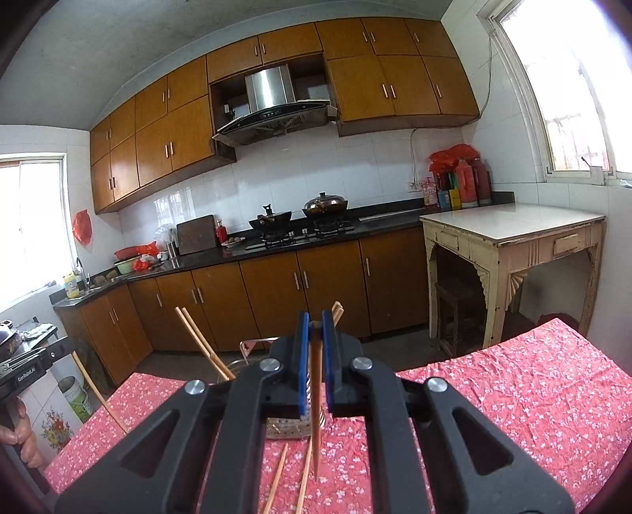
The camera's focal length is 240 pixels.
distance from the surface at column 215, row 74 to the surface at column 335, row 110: 1.0 m
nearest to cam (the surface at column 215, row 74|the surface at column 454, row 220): The surface at column 454, row 220
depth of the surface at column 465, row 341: 1.0 m
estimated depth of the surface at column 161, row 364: 1.6 m
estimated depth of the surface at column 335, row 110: 1.4 m
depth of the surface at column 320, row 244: 1.4 m
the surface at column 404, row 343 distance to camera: 1.4 m
